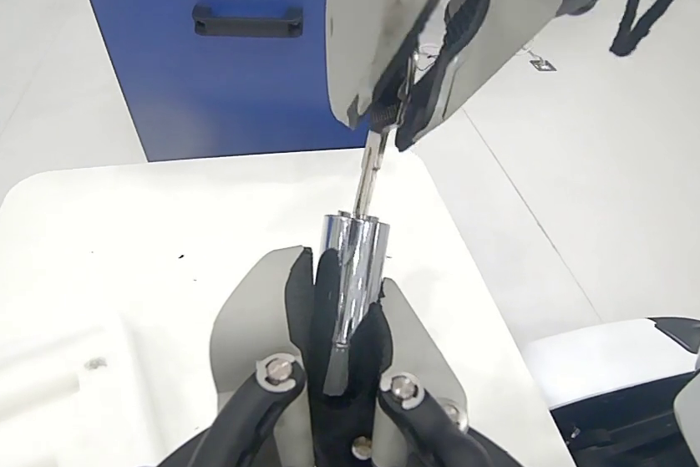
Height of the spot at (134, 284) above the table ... 0.0 cm
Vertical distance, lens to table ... 36.5 cm
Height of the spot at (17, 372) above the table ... 2.6 cm
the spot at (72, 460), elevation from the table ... 2.4 cm
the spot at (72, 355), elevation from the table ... 2.6 cm
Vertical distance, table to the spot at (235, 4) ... 19.0 cm
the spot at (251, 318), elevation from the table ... 28.3 cm
